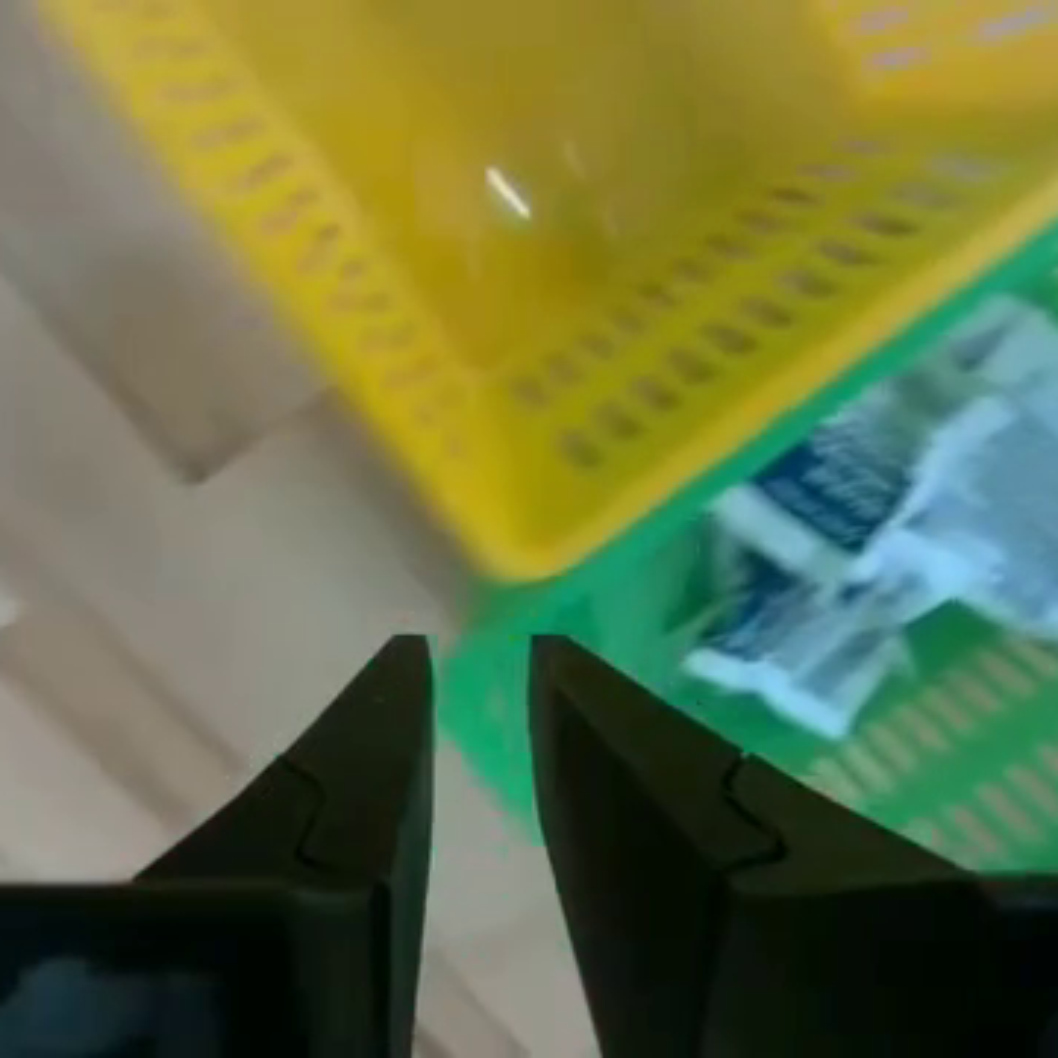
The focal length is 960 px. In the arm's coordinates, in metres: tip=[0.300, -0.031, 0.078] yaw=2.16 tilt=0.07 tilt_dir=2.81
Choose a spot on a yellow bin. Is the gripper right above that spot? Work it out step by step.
Yellow bin: at (445, 442)
Spot straight below the gripper: (468, 588)
Error right in the picture: about -0.002 m
Error up in the picture: about 0.020 m
Picture right, in the arm's axes = (cos(yaw), sin(yaw)) = (cos(2.16), sin(2.16)) = (-0.556, 0.831)
Picture up, in the arm's axes = (-sin(yaw), cos(yaw)) = (-0.831, -0.556)
Move = error right * picture right + error up * picture up = -0.002 * (-0.556, 0.831) + 0.020 * (-0.831, -0.556) = (-0.016, -0.013) m
Target = tip + move = (0.300, -0.031) + (-0.016, -0.013) = (0.284, -0.044) m
Distance to move = sqrt((-0.016)^2 + (-0.013)^2) = 0.021 m
Lined up (within 0.02 m)? 0.021 >= 0.02, so no
